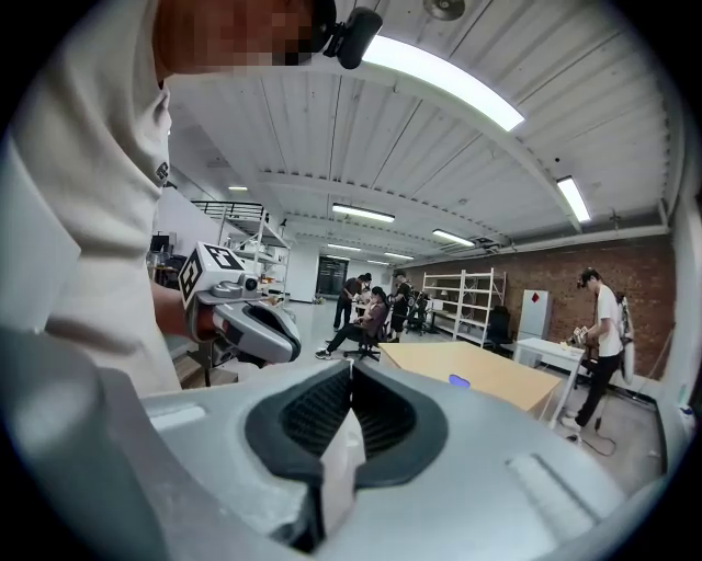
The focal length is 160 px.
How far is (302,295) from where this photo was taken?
584.1 centimetres

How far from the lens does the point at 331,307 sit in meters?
5.936

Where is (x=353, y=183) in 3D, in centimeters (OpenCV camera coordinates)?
(3.1, -167.1, 264.6)

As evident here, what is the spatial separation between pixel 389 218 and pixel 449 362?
270.8 centimetres

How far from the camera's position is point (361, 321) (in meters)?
2.607

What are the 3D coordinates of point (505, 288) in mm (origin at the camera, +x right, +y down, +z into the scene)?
(4021, 248, 3427)

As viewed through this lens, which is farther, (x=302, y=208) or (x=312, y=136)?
(x=302, y=208)

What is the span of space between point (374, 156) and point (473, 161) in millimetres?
1294

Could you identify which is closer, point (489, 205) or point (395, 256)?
point (489, 205)

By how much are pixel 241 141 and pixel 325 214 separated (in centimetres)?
272.8

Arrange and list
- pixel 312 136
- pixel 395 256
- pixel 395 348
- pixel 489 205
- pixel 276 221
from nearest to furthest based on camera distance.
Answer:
pixel 395 348
pixel 312 136
pixel 489 205
pixel 276 221
pixel 395 256

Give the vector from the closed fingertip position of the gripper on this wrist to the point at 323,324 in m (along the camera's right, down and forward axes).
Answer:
(-0.775, 1.182, 4.238)

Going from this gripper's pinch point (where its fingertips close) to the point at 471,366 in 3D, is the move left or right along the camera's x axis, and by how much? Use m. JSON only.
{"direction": "right", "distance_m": 0.829}

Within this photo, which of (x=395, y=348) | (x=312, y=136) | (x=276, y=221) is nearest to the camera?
(x=395, y=348)

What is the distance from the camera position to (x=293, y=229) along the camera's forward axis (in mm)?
5121

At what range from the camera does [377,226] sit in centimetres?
457.6

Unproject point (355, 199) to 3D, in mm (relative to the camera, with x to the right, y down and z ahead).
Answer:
(82, -1648, 3234)

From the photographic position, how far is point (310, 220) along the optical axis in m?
4.491

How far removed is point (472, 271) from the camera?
4.590 meters

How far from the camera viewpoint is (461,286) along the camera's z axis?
4.290 m

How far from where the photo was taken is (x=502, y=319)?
2936 mm

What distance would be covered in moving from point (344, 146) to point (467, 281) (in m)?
5.031

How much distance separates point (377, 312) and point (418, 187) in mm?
2166

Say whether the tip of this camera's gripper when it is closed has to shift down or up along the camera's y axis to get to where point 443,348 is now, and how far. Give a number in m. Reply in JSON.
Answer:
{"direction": "down", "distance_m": 0.556}

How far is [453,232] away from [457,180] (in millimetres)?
2347

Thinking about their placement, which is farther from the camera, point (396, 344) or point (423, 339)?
point (423, 339)

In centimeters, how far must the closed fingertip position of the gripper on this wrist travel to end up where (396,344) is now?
137.4
